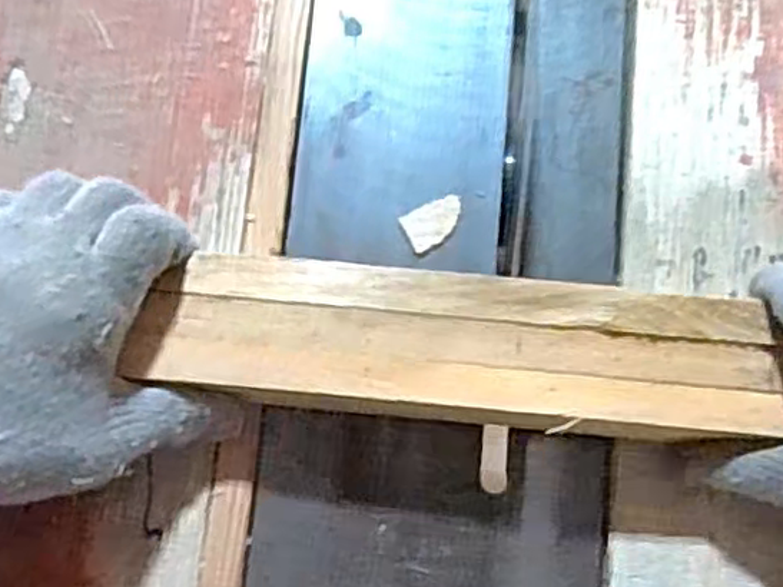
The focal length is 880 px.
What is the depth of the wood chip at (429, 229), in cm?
40.0
